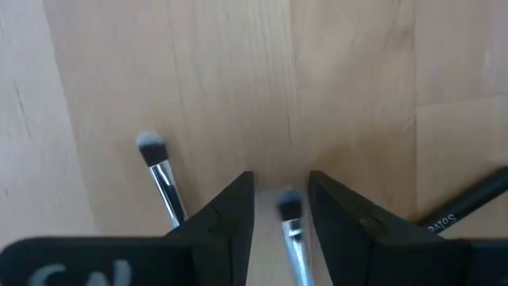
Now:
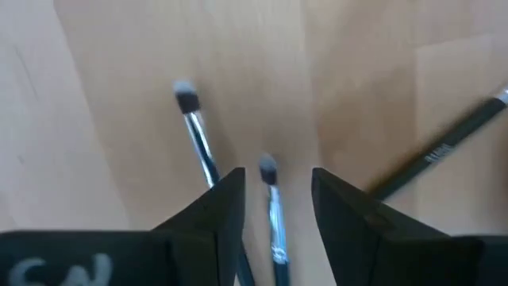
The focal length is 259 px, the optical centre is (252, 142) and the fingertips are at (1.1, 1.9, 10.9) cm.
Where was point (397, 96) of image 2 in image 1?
[396, 153]
